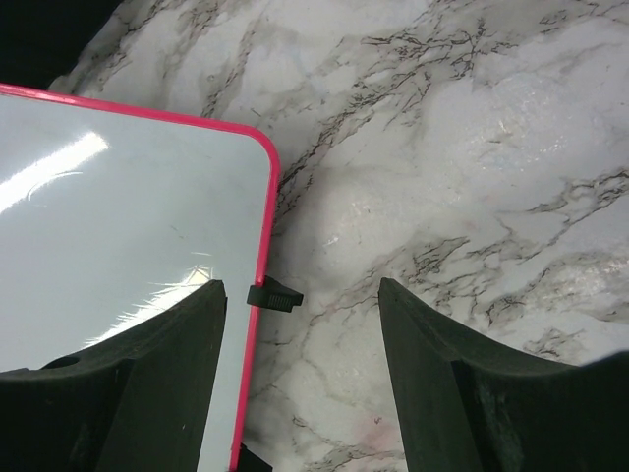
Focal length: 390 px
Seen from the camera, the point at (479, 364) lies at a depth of 72 mm.
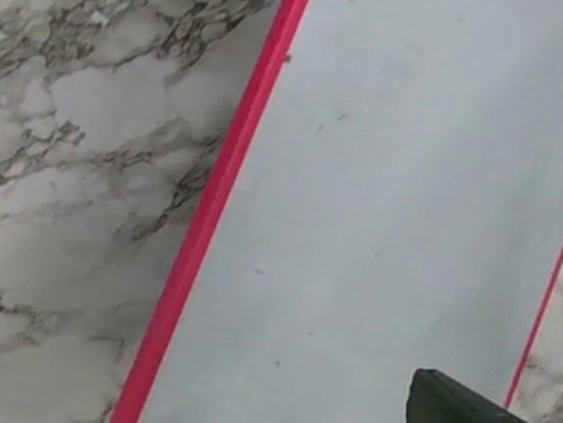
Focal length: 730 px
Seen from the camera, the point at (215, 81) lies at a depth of 384 mm.
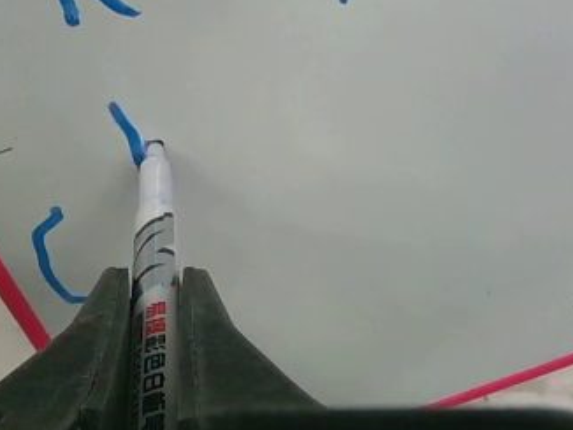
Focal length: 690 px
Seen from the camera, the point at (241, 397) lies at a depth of 83 mm.
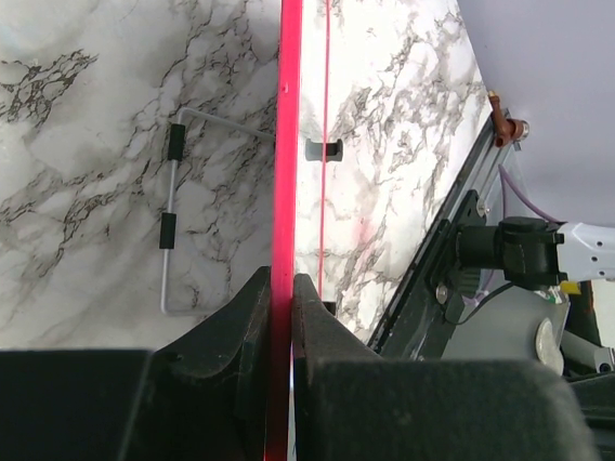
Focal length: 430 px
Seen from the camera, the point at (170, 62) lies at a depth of 310 mm.
